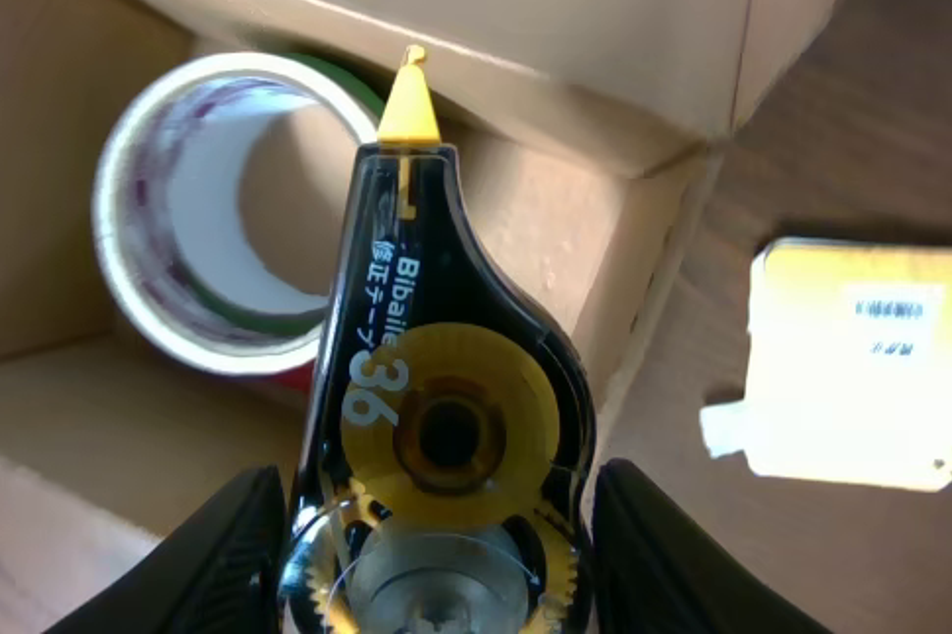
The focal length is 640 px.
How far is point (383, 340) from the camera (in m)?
0.074
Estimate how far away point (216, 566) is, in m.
0.061
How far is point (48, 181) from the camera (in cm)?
21.1
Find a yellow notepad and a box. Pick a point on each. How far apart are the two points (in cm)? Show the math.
Yellow notepad: at (884, 322), depth ≈ 20.8 cm
Box: at (4, 356), depth ≈ 21.7 cm
Gap across the image ≈ 29.6 cm
Depth gap = 21.7 − 20.8 = 0.9 cm
Straight-line distance = √(gap across the image² + depth gap²) = √(29.6² + 0.9²) = 29.6 cm
